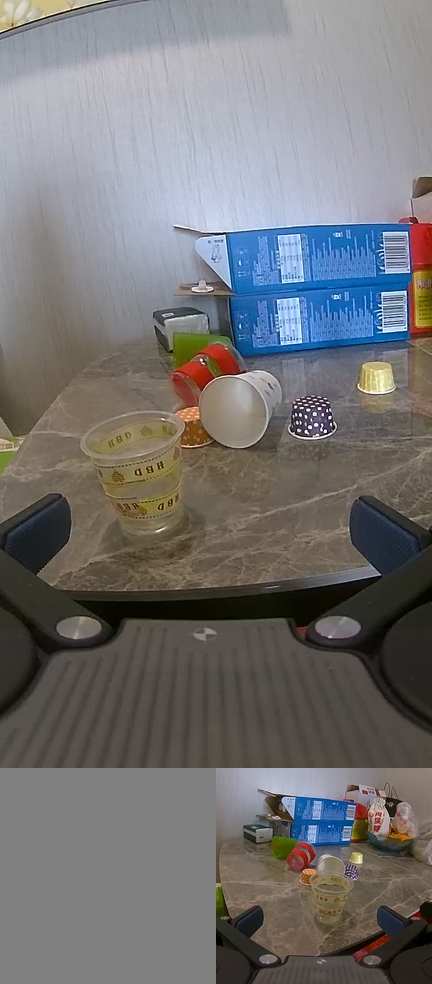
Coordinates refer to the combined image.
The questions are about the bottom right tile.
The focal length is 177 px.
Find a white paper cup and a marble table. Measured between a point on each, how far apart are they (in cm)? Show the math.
White paper cup: pixel (331, 864), depth: about 42.9 cm
Marble table: pixel (263, 879), depth: about 43.6 cm
Offset in the image plane: about 17.6 cm
Depth offset = 43.6 - 42.9 = 0.7 cm
Distance = sqrt(offset in the image plane^2 + depth offset^2) = sqrt(17.6^2 + 0.7^2) = 17.6 cm
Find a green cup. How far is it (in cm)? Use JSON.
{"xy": [282, 847], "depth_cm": 55.9}
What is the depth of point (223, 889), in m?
0.369
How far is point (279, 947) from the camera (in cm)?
23.9
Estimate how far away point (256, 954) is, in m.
0.061
